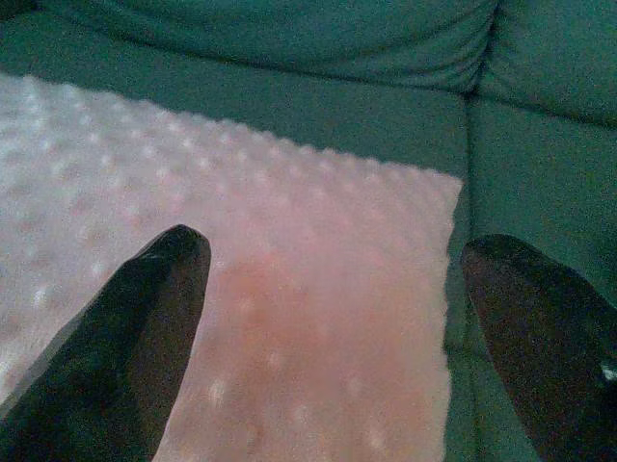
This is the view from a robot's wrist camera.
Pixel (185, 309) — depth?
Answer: Somewhere near 82 millimetres.
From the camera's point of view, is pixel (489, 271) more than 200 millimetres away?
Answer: No.
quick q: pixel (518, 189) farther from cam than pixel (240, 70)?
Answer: No.
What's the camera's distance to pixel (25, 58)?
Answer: It's roughly 377 millimetres from the lens.
